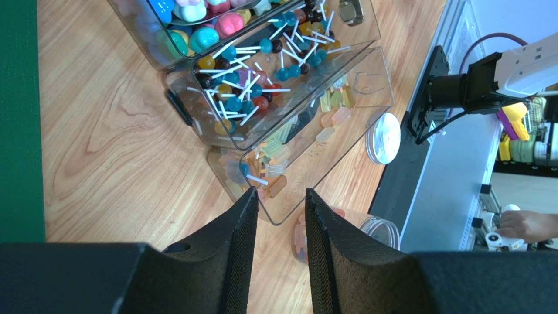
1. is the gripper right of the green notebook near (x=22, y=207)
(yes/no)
yes
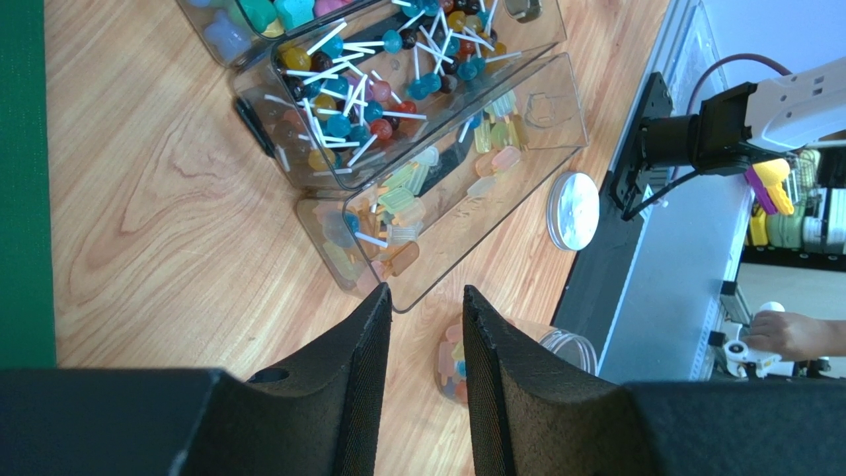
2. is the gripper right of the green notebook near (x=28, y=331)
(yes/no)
yes
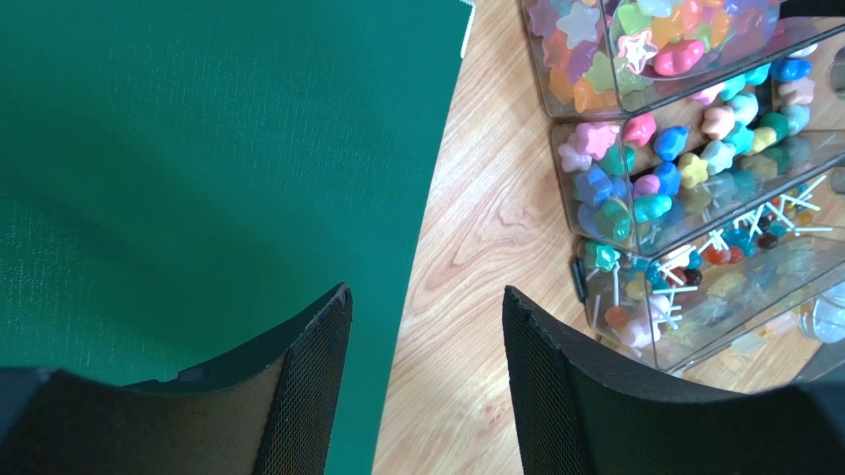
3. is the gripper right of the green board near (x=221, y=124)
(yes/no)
yes
